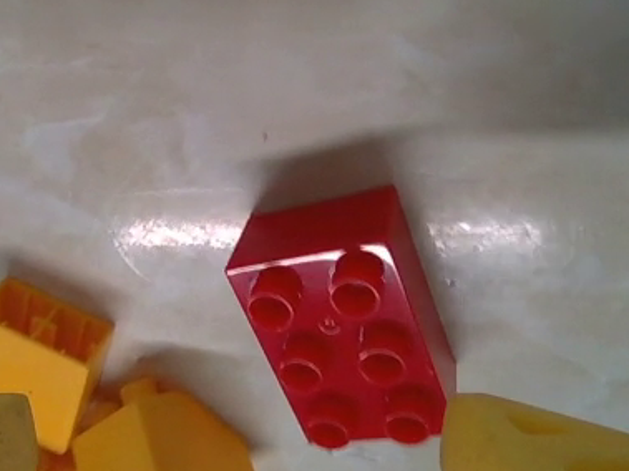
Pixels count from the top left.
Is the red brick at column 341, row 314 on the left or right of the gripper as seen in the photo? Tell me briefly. Right for the red brick at column 341, row 314.
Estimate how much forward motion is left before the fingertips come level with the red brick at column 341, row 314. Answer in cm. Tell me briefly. 2.6 centimeters along the approach axis.
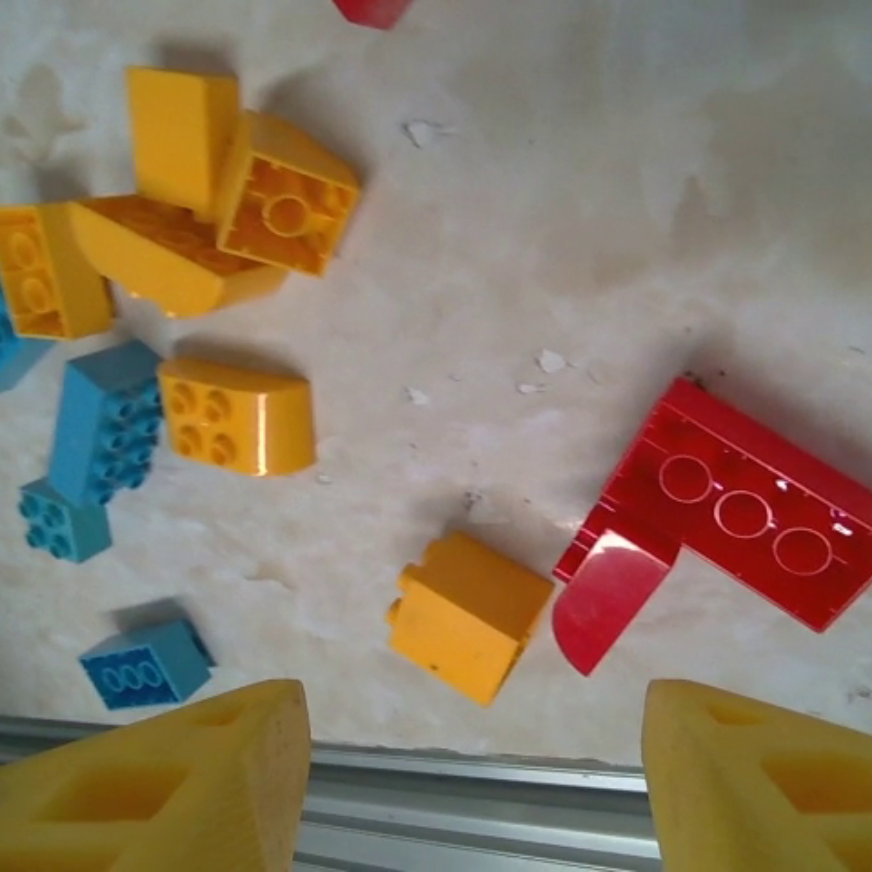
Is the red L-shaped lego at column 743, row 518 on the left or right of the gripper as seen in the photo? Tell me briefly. Right for the red L-shaped lego at column 743, row 518.
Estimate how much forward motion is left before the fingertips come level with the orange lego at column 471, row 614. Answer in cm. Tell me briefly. 9.9 centimeters along the approach axis.
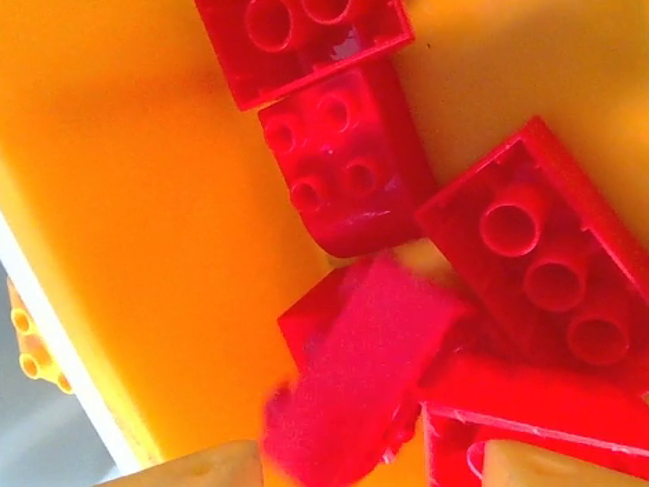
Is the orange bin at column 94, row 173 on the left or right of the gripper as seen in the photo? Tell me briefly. Left for the orange bin at column 94, row 173.
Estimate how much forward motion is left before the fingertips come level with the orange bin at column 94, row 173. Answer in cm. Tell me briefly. 3.7 centimeters along the approach axis.
